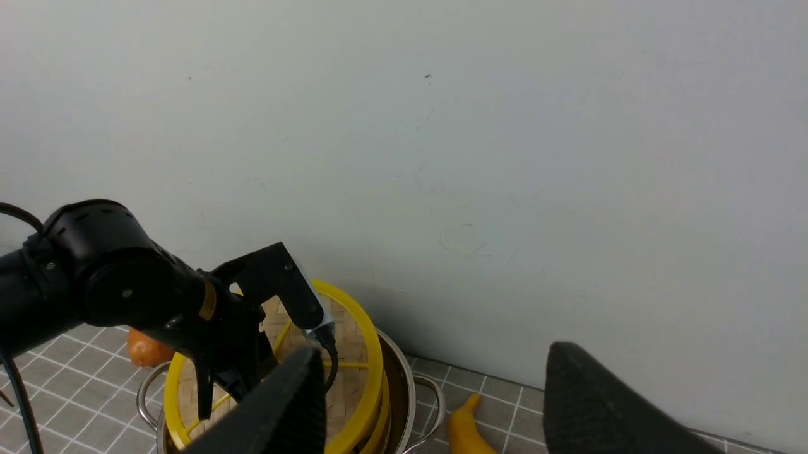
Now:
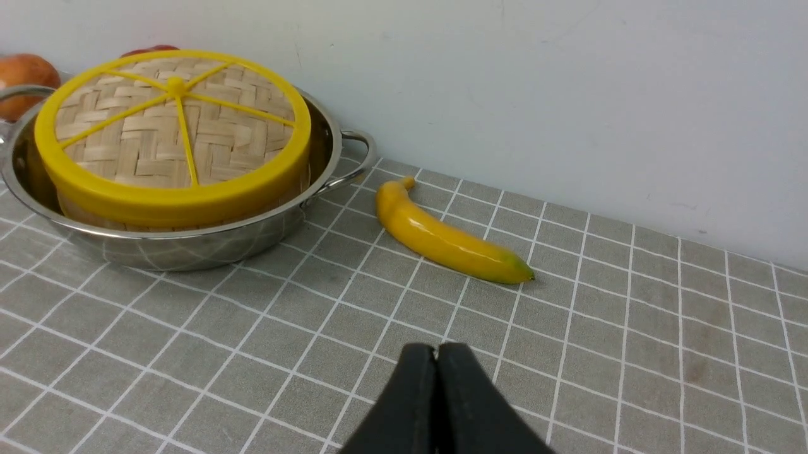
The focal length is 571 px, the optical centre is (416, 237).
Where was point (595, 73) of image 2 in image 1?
[630, 324]
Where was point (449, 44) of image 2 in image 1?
[500, 297]
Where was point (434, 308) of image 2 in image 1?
out of view
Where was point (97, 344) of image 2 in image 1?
out of view
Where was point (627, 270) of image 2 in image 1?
out of view
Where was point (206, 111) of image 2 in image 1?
hidden
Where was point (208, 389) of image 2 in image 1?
out of view
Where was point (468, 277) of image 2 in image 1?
out of view
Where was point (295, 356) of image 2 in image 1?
out of view
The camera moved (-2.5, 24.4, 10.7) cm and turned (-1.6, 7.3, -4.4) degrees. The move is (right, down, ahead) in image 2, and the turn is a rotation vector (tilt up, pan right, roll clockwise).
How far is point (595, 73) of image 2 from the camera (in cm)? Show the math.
Same point in image 1: (630, 324)
Lens distortion: small
Without the rotation = (630, 324) rotated by (1.6, -7.3, 4.4) degrees = (543, 318)
Disparity in y = 318 - 73 = 245 px
Pixels from centre = 318 - 237 = 81 px
Depth = (focal length * move down - pixels from centre * move ahead) / disparity = (571 * 24.4 - 81 * 10.7) / 245 = (13932.4 - 866.7) / 245 = 13065.7 / 245 = 53.3 cm
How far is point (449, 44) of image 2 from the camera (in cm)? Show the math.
Same point in image 1: (500, 297)
Lens distortion: small
Without the rotation = (500, 297) rotated by (1.6, -7.3, 4.4) degrees = (422, 284)
Disparity in y = 284 - 44 = 240 px
Pixels from centre = 284 - 237 = 47 px
Depth = (focal length * move down - pixels from centre * move ahead) / disparity = (571 * 24.4 - 47 * 10.7) / 240 = (13932.4 - 502.9) / 240 = 13429.5 / 240 = 56.0 cm
